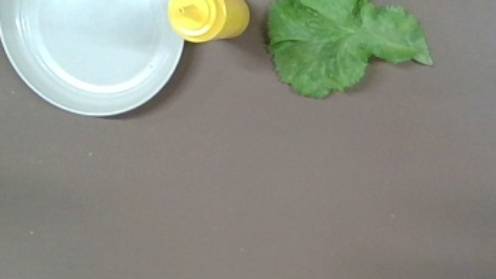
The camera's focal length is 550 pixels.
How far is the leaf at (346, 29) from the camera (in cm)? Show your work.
Actual size ~ 14.3 cm
Edge pixels: (270, 53), (406, 12)
Size in pixels = sqrt((406 - 270)**2 + (53 - 12)**2) = 142 px
Depth = focal length * actual size / size in pixels = 550 * 14.3 / 142 = 55.4 cm
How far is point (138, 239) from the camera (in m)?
0.637
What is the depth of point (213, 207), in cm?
62.2
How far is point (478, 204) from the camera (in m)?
0.600
